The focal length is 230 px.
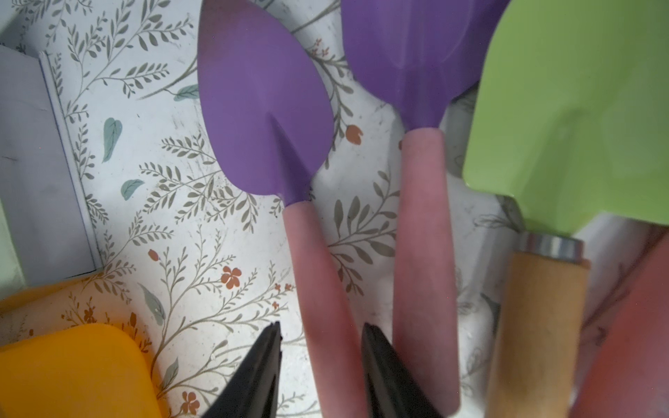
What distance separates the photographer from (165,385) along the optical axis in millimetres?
164

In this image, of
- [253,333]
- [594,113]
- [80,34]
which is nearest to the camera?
[594,113]

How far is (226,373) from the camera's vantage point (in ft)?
0.489

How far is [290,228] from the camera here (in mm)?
119

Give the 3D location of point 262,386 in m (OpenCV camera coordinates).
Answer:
(-0.018, 0.049, 0.068)

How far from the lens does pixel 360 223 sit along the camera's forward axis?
122 millimetres

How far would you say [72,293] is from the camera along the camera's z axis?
7.47 inches

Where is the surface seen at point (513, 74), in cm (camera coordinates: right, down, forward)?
(7.2, -4.6, 8.9)

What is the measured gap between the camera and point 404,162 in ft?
0.332

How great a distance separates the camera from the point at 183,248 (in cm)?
15.6

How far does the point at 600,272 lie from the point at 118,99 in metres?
0.288

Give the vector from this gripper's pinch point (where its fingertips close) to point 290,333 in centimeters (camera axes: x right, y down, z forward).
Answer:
(-2.0, 1.8, 4.0)

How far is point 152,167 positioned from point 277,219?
100 millimetres

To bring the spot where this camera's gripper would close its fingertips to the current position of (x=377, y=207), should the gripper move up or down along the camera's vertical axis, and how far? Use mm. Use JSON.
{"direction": "up", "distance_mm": 50}

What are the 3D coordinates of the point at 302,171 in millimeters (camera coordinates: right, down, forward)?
(-12, -17, 127)

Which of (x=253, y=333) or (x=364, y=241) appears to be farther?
(x=253, y=333)

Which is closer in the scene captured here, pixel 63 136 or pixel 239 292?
pixel 239 292

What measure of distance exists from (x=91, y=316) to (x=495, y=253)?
0.913 feet

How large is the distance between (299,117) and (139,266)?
153mm

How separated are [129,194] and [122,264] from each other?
0.049m

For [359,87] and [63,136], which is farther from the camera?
[63,136]

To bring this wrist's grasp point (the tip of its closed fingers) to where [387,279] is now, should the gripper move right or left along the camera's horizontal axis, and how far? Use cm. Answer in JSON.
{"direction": "right", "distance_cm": 3.2}

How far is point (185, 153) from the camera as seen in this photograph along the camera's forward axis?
153 mm

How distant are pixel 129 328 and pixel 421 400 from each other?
0.205m

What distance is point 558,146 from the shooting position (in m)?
0.090

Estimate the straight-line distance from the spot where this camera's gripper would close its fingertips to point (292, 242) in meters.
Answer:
0.043

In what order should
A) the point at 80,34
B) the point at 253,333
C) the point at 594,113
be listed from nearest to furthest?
the point at 594,113 < the point at 253,333 < the point at 80,34
